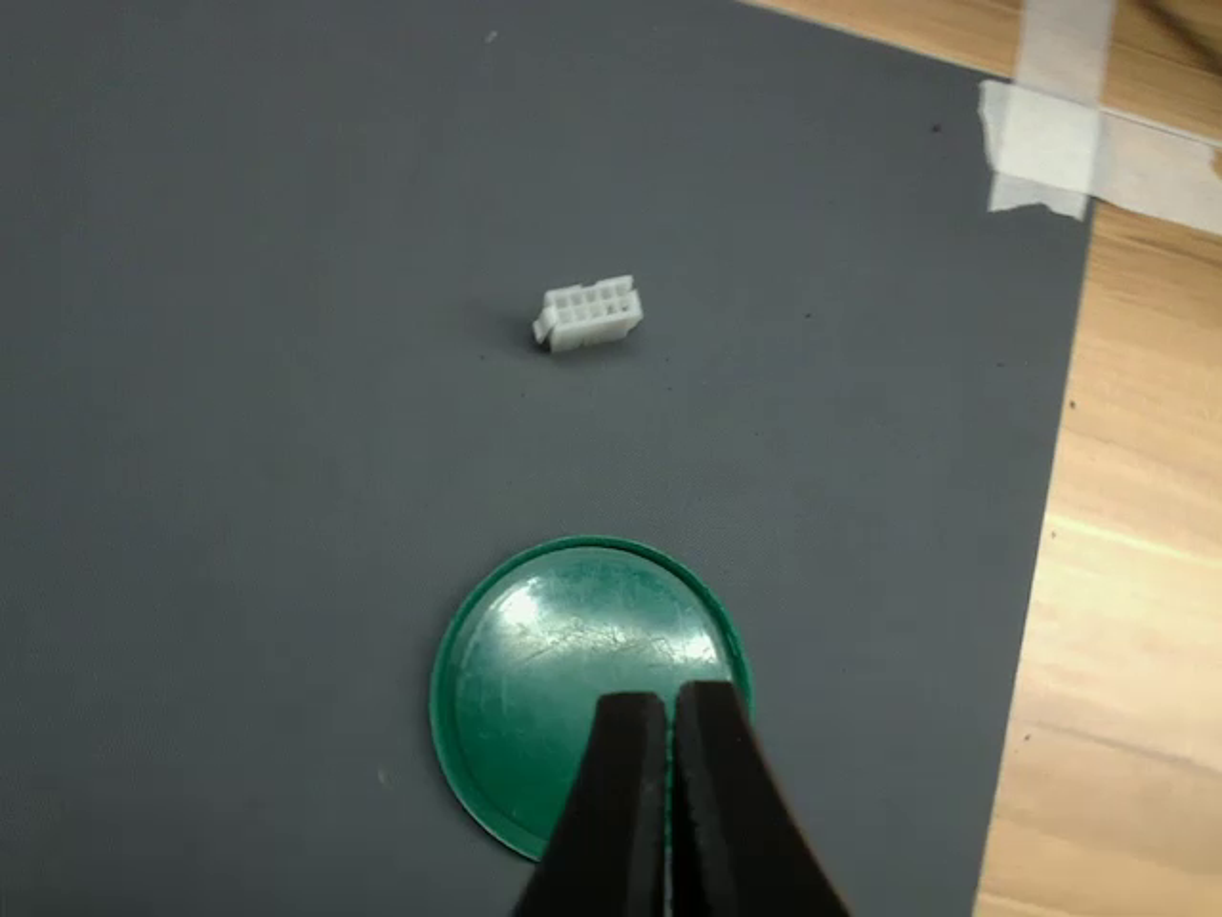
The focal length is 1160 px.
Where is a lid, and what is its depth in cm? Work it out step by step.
Position in the image: (556, 660)
Endpoints: (441, 769), (700, 583)
Apparent size = sqrt((700 - 441)^2 + (769 - 583)^2) = 319 px
Real size: about 8.4 cm
Distance = focal length * real size / apparent size = 1160 * 8.4 / 319 = 30.5 cm
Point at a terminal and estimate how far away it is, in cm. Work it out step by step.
Position in the image: (589, 316)
Endpoints: (533, 325), (640, 304)
Apparent size = sqrt((640 - 533)^2 + (325 - 304)^2) = 109 px
Real size: about 3.0 cm
Distance = focal length * real size / apparent size = 1160 * 3.0 / 109 = 31.9 cm
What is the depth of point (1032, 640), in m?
0.334
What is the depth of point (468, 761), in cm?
30.3
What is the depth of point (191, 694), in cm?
30.1
